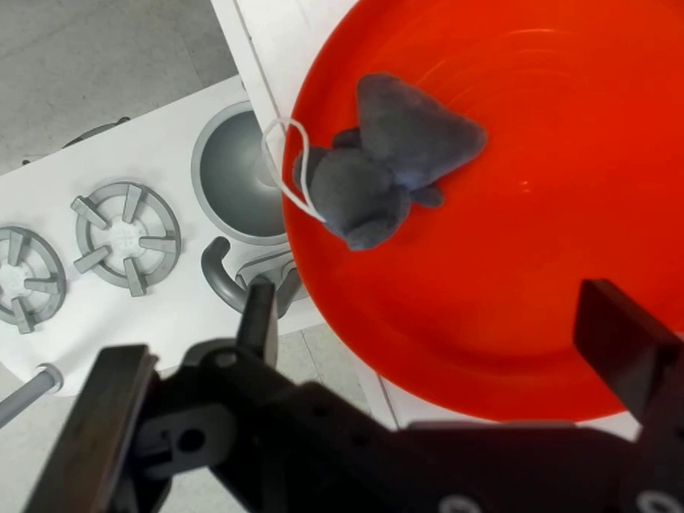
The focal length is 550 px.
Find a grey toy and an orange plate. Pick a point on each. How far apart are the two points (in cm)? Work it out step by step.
Grey toy: pixel (415, 140), depth ≈ 19.2 cm
Orange plate: pixel (628, 74), depth ≈ 19.7 cm
Gap across the image ≈ 8.1 cm
Depth gap = 19.7 − 19.2 = 0.5 cm
Total distance = √(gap across the image² + depth gap²) = √(8.1² + 0.5²) = 8.1 cm
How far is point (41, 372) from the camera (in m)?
0.73
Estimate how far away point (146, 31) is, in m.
1.02
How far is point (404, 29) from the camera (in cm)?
20.7
